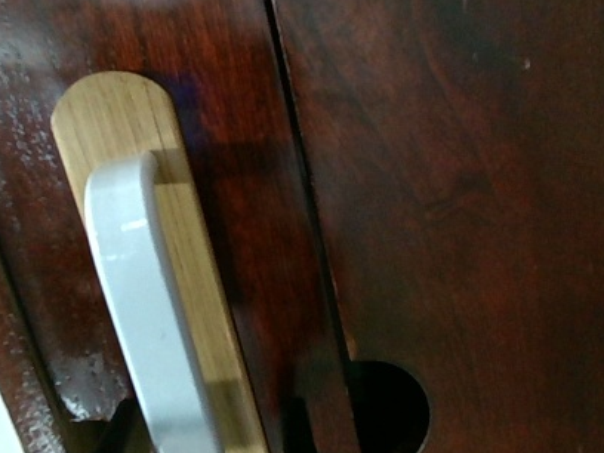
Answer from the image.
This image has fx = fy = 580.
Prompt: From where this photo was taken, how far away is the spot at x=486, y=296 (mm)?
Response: Roughly 165 mm

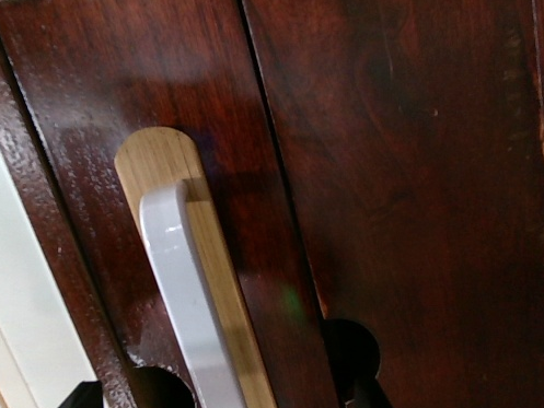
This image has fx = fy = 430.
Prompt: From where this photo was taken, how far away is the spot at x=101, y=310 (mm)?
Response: Roughly 164 mm

